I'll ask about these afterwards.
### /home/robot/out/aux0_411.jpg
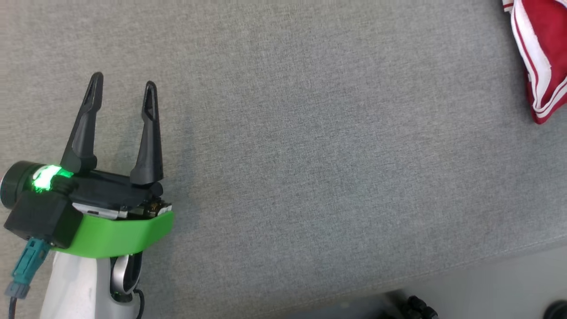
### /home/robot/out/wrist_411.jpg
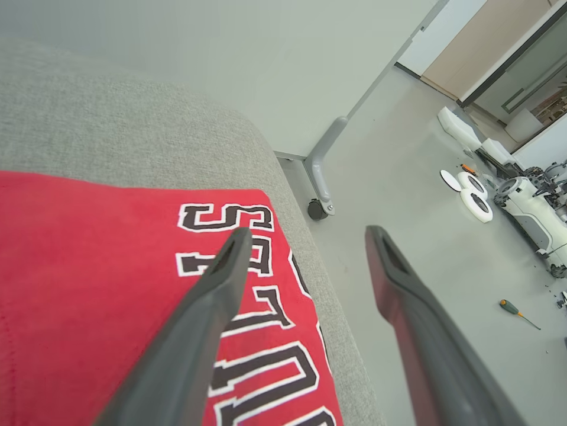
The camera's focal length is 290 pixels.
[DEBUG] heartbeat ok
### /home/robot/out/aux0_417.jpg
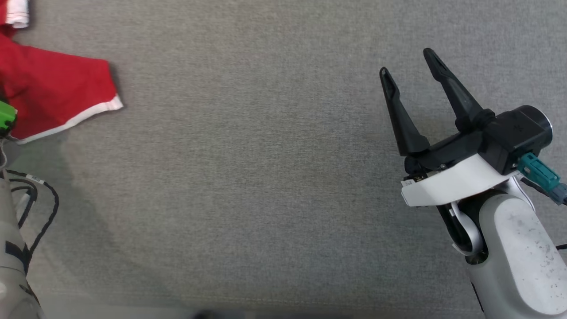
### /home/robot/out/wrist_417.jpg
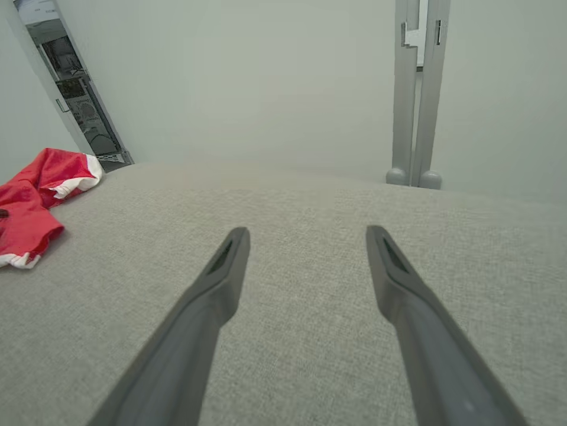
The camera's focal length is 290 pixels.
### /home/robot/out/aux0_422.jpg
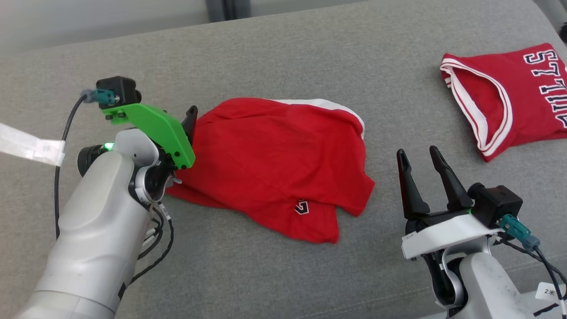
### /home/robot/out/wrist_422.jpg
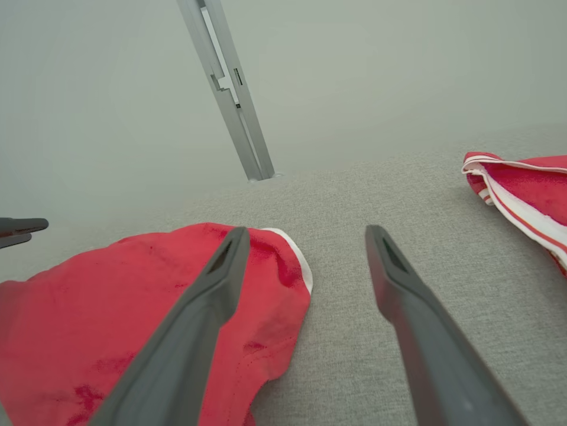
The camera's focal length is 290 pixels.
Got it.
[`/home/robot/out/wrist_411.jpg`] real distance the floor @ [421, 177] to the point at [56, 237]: 66.1 inches
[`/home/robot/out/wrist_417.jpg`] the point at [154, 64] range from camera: 31.6 inches
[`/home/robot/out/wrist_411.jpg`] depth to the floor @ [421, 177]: 61.2 inches
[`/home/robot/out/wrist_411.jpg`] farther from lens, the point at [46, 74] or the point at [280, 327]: The point at [46, 74]
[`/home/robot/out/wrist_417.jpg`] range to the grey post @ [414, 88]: 20.3 inches
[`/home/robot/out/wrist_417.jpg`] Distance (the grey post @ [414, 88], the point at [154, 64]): 26.9 inches
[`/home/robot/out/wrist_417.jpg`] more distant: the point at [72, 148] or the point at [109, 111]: The point at [109, 111]
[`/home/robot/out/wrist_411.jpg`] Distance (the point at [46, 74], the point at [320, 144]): 27.8 inches
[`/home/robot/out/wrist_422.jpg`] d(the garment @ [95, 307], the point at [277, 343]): 5.7 inches
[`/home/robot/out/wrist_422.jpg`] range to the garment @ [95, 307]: 8.8 inches
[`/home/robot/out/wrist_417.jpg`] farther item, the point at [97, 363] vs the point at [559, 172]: The point at [559, 172]
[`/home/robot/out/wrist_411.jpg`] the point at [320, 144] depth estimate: 33.4 inches
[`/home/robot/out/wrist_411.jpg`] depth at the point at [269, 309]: 6.0 inches
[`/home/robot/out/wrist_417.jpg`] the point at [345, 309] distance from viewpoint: 7.5 inches
